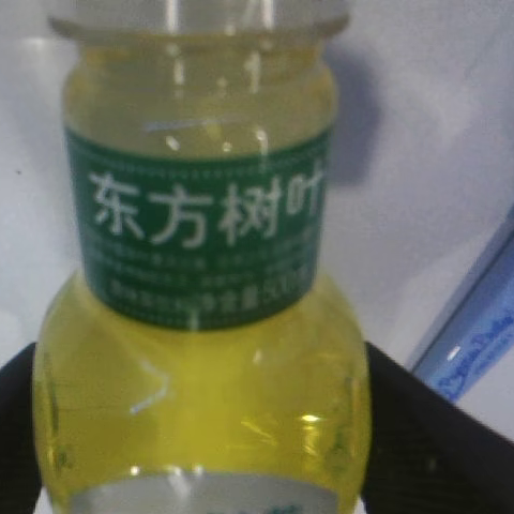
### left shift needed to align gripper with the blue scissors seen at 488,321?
Nope

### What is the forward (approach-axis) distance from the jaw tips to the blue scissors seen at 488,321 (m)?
0.018 m

